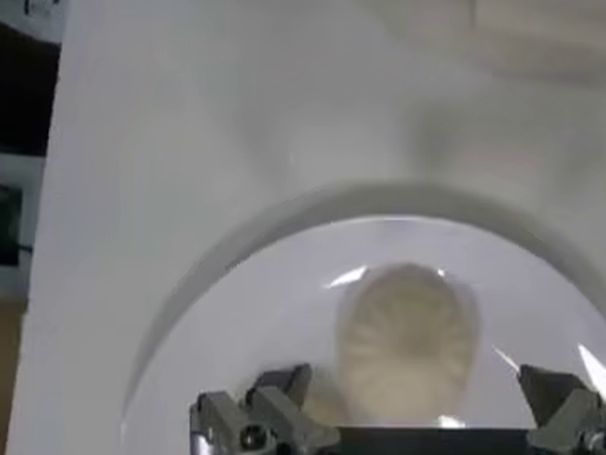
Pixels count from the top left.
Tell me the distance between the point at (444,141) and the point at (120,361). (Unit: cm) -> About 23.7 cm apart.
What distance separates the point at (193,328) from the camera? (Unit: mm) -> 318 mm, roughly.
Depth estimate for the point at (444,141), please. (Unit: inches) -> It's 13.4 in away.
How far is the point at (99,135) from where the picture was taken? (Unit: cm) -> It's about 36.1 cm away.
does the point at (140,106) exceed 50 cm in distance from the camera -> No.
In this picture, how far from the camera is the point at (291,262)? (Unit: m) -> The point at (291,262) sits about 0.320 m away.
